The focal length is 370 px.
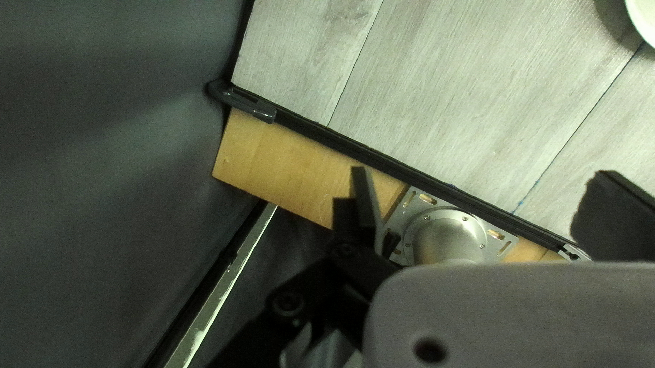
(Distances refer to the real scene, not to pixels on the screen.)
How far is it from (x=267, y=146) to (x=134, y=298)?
0.236 meters

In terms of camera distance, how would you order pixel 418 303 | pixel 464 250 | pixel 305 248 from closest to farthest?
pixel 418 303, pixel 464 250, pixel 305 248

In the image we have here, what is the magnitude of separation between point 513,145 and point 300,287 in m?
0.498

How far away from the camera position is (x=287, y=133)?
49.3 centimetres

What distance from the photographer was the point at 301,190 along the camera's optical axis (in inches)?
20.42

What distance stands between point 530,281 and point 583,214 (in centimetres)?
9.1

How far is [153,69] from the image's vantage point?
1.022 ft

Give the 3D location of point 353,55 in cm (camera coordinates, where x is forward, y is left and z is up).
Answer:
(49.7, -4.1, 17.5)

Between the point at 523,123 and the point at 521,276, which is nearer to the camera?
the point at 521,276

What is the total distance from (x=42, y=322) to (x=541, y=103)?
577 millimetres

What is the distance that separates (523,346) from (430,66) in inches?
18.65

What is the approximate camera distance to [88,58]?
244mm

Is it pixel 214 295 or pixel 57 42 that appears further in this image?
pixel 214 295

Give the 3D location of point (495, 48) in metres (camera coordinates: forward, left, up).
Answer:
(0.469, -0.219, 0.173)

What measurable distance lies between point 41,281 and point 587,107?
0.609 meters

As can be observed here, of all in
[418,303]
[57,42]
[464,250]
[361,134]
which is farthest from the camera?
[361,134]

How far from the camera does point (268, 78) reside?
515mm

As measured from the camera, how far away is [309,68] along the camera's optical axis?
1.674 ft

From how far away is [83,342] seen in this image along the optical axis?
0.313m

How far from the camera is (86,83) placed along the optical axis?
24.8 cm

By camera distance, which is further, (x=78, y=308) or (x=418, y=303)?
(x=78, y=308)

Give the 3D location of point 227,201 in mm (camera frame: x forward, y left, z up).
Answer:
(553, 145, -26)

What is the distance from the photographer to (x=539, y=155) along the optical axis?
0.511 meters
